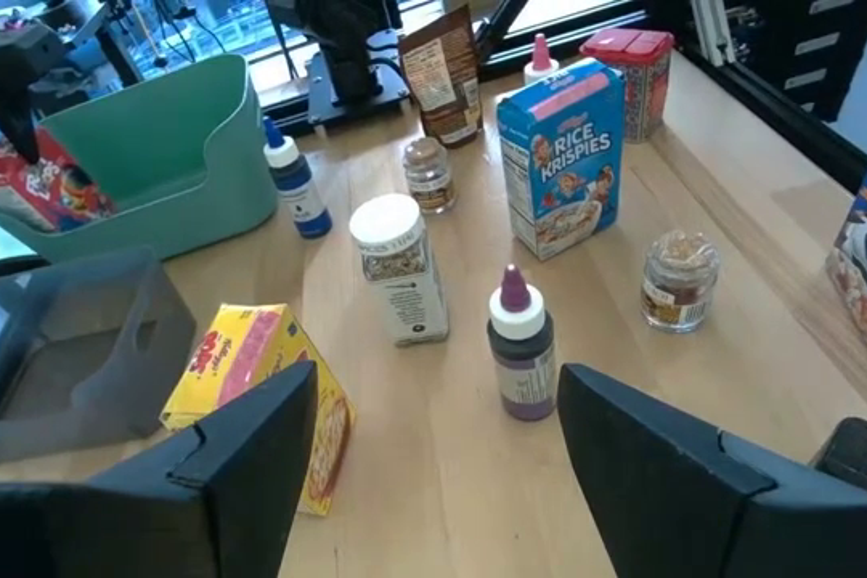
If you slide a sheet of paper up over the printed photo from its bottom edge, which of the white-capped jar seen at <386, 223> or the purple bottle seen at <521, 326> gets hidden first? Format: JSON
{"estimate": "the purple bottle"}
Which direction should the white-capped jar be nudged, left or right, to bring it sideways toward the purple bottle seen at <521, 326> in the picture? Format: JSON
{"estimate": "right"}
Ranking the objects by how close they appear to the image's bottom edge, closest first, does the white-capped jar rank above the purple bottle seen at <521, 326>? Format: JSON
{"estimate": "no"}
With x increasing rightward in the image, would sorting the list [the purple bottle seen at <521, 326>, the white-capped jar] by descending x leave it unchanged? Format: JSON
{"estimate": "yes"}
